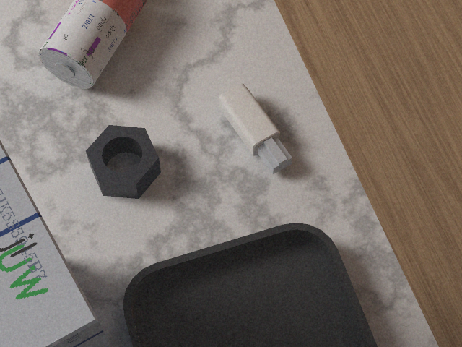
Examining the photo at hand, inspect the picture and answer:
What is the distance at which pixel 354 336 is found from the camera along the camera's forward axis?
1.353 ft

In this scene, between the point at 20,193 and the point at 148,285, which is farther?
the point at 148,285

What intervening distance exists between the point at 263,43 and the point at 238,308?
15.5 cm

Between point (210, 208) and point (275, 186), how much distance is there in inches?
1.39

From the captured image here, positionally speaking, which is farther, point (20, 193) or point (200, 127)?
point (200, 127)

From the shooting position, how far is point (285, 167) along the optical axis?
1.479 ft

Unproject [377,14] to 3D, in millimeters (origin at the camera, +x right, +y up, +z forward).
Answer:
(60, 65, 358)

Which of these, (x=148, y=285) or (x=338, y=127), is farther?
(x=338, y=127)

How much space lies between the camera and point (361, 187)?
45.0cm

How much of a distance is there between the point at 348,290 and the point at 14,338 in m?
0.200

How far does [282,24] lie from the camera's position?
1.625ft

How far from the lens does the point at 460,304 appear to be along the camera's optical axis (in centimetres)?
36.9

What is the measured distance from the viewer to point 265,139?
0.447 metres

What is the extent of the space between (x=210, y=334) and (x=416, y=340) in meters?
0.097

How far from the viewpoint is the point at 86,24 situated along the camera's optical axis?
17.90 inches

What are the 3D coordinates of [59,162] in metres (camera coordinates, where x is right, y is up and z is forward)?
(-0.089, 0.006, 0.456)

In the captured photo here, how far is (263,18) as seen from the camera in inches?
19.57
